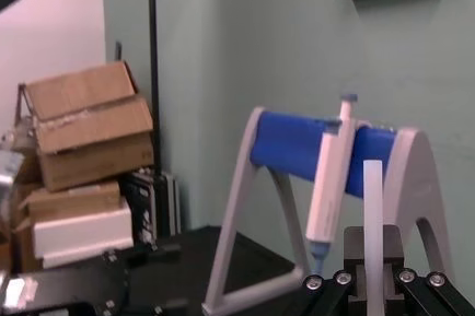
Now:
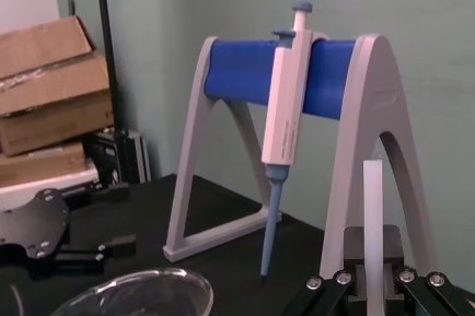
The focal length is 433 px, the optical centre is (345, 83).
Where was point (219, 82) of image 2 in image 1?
[266, 152]
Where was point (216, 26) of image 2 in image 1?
[254, 80]
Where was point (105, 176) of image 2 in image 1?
[137, 216]
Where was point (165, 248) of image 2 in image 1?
[204, 306]
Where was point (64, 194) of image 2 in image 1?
[124, 254]
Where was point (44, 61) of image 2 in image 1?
[91, 103]
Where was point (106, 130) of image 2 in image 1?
[142, 171]
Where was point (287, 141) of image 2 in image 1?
[330, 220]
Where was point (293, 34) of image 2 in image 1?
[340, 122]
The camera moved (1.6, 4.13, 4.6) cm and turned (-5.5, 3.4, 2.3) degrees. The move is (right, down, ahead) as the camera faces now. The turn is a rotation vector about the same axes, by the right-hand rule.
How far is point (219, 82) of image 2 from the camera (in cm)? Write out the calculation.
Same point in image 1: (266, 152)
Lens distortion: small
Without the rotation = (266, 152) rotated by (5.5, -3.4, -2.3) degrees = (242, 114)
Disparity in y = 114 − 82 = 32 px
Pixels from centre = 114 − 83 = 31 px
Depth = (focal length × move down − pixels from centre × move ahead) ÷ disparity = (433 × 4.13 − 31 × 4.6) ÷ 32 = (1788.29 − 142.6) ÷ 32 = 1645.69 ÷ 32 = 51.4 cm
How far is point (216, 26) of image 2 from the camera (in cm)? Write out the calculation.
Same point in image 1: (254, 80)
Lens distortion: small
Without the rotation = (254, 80) rotated by (5.5, -3.4, -2.3) degrees = (225, 42)
Disparity in y = 42 − 26 = 16 px
Pixels from centre = 42 − 83 = -41 px
Depth = (focal length × move down − pixels from centre × move ahead) ÷ disparity = (433 × 4.13 − (-41) × 4.6) ÷ 16 = (1788.29 − (-188.6)) ÷ 16 = 1976.89 ÷ 16 = 123.6 cm
